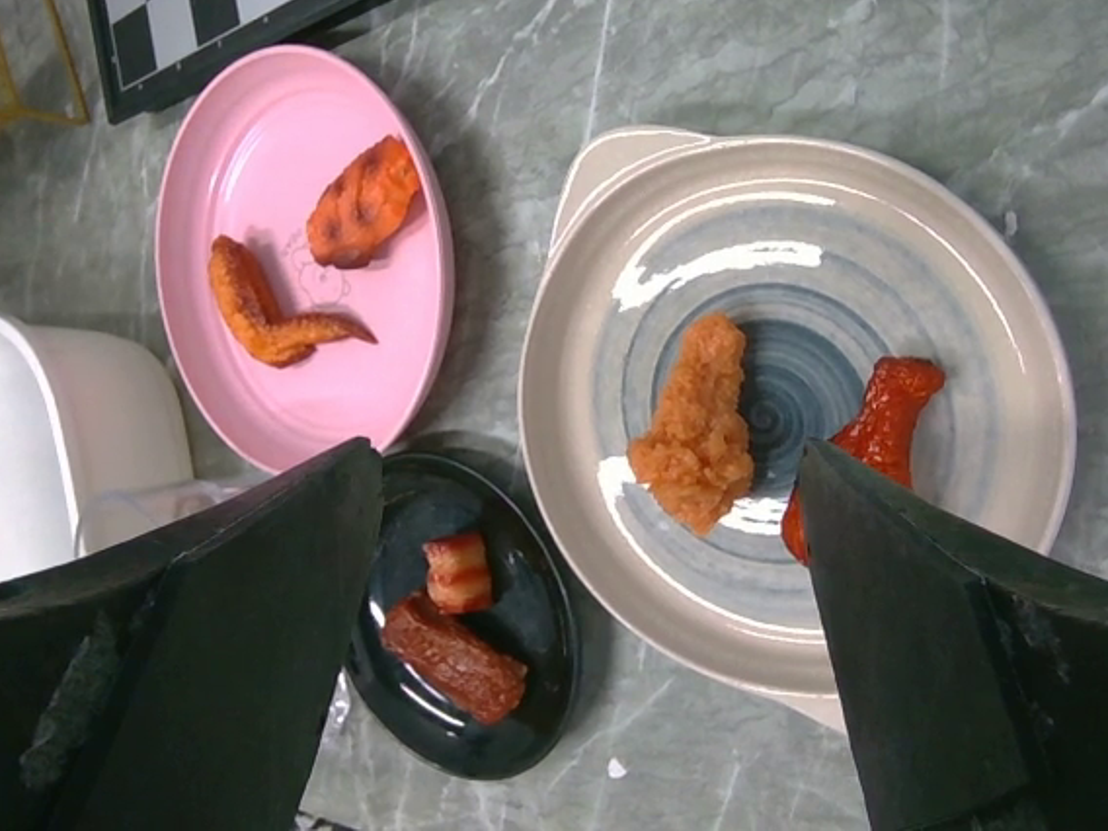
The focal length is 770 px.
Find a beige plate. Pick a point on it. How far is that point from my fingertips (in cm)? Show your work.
Where the fingertips would meet: at (588, 454), depth ~ 14.9 cm
Beige plate: at (911, 266), depth ~ 23.6 cm
Ahead = object depth - fingertip depth = 23.6 - 14.9 = 8.7 cm
Right of the fingertips ~ 9.7 cm
Down from the fingertips ~ -4.7 cm
Straight-line distance = sqrt(ahead**2 + right**2 + down**2) = sqrt(8.7**2 + 9.7**2 + (-4.7)**2) = 13.9 cm
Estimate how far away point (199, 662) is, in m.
0.085
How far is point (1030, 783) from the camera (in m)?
0.067
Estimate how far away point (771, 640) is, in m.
0.272
